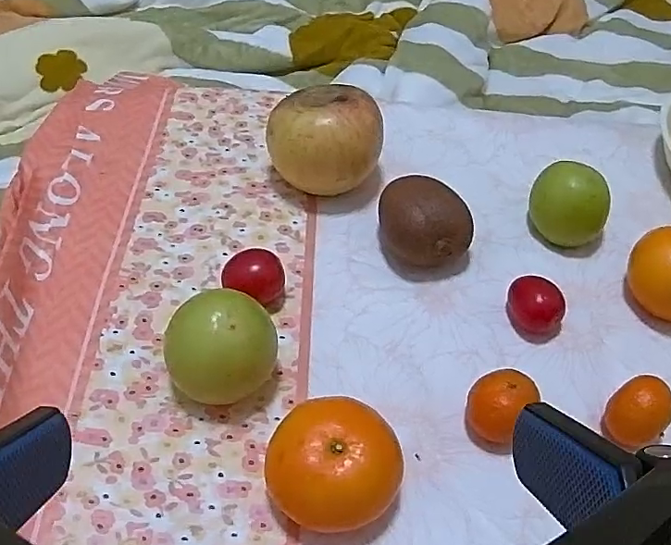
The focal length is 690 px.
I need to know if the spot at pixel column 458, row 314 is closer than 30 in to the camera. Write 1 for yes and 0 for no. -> 1
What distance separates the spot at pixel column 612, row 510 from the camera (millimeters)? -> Roughly 83 mm.
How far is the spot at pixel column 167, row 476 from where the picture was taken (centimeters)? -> Around 30.0 cm.
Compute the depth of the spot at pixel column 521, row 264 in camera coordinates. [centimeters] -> About 41.2 cm.
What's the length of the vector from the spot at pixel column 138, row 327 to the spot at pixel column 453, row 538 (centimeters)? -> ~19.2 cm
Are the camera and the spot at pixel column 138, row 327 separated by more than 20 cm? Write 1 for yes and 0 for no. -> 1
